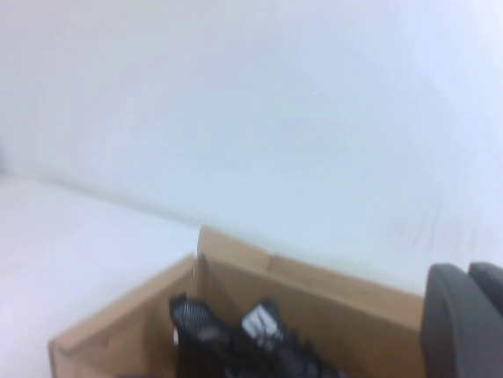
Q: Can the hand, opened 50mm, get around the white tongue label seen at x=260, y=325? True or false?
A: True
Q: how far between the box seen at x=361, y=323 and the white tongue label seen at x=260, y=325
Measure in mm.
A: 110mm
